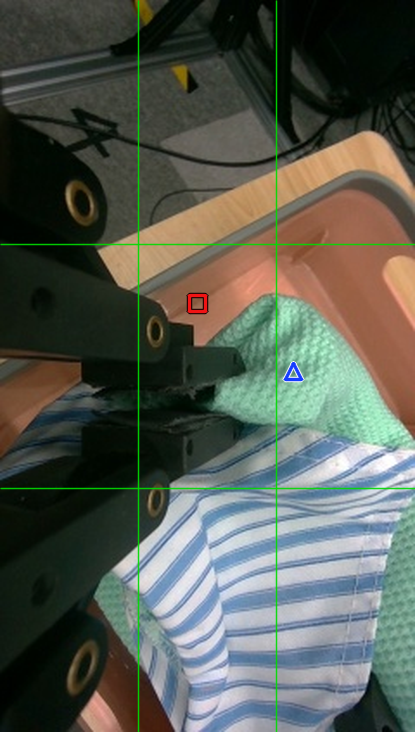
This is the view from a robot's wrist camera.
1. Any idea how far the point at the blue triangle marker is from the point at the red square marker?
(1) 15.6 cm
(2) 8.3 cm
1
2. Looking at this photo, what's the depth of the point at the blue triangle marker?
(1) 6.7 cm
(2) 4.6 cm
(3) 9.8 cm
3
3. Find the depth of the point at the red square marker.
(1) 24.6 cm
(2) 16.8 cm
1
